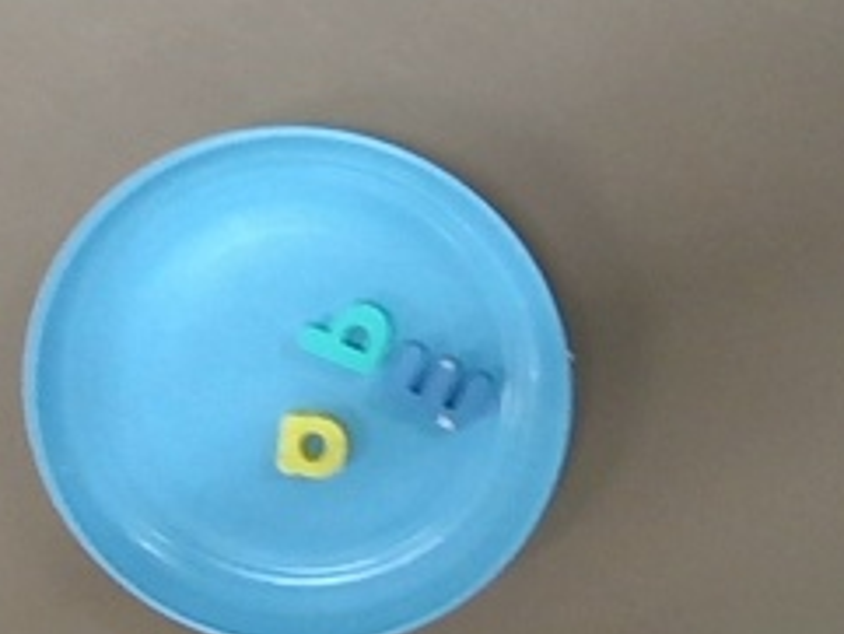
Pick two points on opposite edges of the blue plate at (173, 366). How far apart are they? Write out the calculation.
Actual size ≈ 19.8 cm
Edges: (26, 388), (569, 388)
Apparent size = 569 - 26 = 543 px
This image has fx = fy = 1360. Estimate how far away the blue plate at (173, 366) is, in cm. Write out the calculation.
Depth = focal length * actual size / apparent size = 1360 * 19.8 / 543 = 49.6 cm
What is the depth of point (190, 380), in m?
0.515
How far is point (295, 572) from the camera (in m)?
0.521
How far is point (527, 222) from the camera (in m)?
0.501
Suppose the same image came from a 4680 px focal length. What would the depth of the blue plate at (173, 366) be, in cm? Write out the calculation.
Depth = focal length * actual size / apparent size = 4680 * 19.8 / 543 = 170.7 cm
